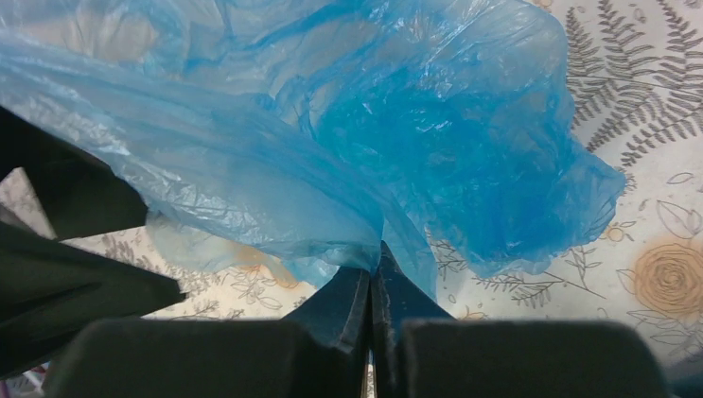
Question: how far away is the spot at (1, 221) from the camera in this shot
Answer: 16.5 cm

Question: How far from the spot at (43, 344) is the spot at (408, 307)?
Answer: 18.2 cm

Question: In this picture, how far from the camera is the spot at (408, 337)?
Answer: 3.6 cm

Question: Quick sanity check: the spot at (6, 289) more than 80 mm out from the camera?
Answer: Yes

